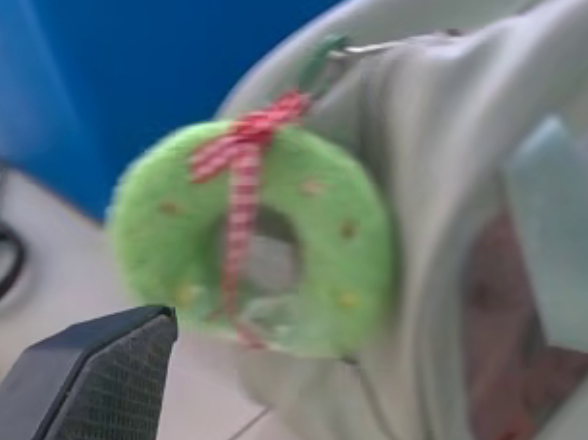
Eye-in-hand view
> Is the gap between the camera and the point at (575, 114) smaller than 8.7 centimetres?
No.
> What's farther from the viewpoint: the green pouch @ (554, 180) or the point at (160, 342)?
green pouch @ (554, 180)
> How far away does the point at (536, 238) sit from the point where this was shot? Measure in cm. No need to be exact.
19
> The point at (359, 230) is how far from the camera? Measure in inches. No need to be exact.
7
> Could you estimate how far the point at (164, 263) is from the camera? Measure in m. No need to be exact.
0.19
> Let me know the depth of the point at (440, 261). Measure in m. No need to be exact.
0.17
